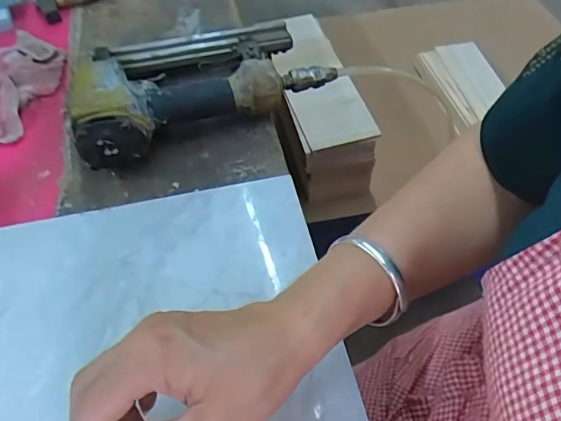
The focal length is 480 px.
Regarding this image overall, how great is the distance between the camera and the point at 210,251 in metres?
0.400

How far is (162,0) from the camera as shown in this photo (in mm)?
610

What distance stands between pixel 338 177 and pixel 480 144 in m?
0.419

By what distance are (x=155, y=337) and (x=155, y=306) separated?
13.4 centimetres

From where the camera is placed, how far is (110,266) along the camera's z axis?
0.387 meters

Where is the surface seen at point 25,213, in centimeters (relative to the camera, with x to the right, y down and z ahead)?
(-23.4, 0.3, 43.7)

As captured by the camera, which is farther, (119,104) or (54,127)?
(54,127)

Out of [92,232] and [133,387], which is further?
[92,232]

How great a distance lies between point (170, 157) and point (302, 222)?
0.493ft

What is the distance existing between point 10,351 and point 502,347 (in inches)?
12.93

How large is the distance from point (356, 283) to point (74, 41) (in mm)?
491

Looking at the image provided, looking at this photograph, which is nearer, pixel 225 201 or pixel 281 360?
pixel 281 360

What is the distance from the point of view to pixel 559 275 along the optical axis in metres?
0.185

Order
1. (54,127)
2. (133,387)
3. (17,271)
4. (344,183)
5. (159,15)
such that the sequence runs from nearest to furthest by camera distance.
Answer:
(133,387), (17,271), (54,127), (159,15), (344,183)

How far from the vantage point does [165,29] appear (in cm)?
58.5

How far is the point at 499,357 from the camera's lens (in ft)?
0.669

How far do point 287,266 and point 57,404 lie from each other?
192 millimetres

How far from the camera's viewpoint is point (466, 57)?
3.048 feet

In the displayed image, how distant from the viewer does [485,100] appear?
972 mm

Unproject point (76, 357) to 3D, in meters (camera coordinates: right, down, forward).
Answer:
(-0.149, 0.108, 0.349)

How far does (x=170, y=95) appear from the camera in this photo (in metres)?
0.450

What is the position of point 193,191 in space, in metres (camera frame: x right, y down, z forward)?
(-0.078, -0.017, 0.431)

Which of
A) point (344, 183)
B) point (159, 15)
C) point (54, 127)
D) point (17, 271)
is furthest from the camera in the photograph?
point (344, 183)
